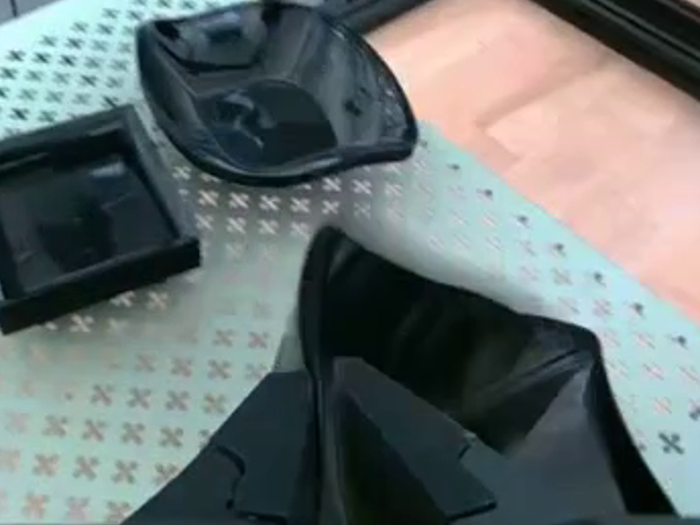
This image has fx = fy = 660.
The glossy black plate seen at column 473, row 381 is at a depth of 0.197m.
In the plane normal to the approach direction, the tool must move to align with the glossy black plate seen at column 473, row 381 by 0.055m to the right and 0.044m down.
